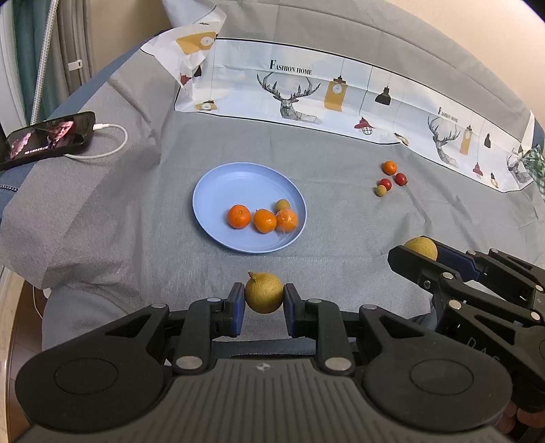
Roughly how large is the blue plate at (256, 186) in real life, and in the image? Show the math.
Physical span ~ 19.5 cm
Edges: (193, 194), (305, 222)
Span in pixels = sqrt((305 - 193)**2 + (222 - 194)**2) = 115 px
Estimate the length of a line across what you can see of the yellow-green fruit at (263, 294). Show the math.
Physical span ~ 2.3 cm
Edges: (263, 313), (265, 272)
Span in pixels = sqrt((265 - 263)**2 + (313 - 272)**2) = 41 px
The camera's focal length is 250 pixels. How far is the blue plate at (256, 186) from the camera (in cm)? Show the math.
Distance = focal length * physical span / span in pixels = 250 * 19.5 / 115 = 42.4 cm
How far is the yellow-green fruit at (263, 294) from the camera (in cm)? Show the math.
Distance = focal length * physical span / span in pixels = 250 * 2.3 / 41 = 14.0 cm
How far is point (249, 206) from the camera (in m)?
0.443
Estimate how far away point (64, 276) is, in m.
0.207
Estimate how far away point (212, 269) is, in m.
0.366
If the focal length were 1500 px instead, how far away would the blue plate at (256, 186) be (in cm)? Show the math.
Distance = focal length * physical span / span in pixels = 1500 * 19.5 / 115 = 254.3 cm
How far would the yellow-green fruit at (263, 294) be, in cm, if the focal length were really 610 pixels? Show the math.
Distance = focal length * physical span / span in pixels = 610 * 2.3 / 41 = 34.2 cm
